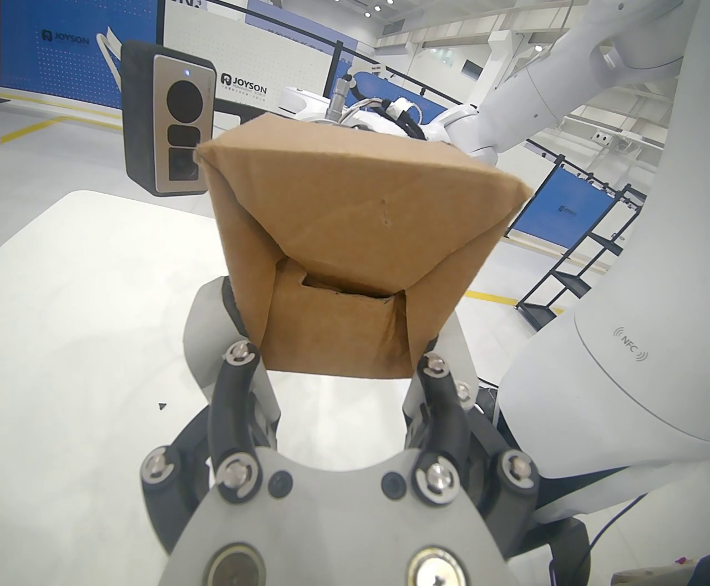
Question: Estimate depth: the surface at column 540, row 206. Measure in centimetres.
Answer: Estimated at 345.7 cm.

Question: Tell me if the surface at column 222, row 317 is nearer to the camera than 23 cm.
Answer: yes

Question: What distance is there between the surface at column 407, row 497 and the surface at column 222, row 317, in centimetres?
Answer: The distance is about 7.6 cm.

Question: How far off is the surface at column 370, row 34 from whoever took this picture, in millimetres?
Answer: 4927 mm or so.

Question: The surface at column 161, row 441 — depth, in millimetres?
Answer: 254 mm from the camera.

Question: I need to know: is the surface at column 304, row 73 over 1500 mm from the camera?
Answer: yes

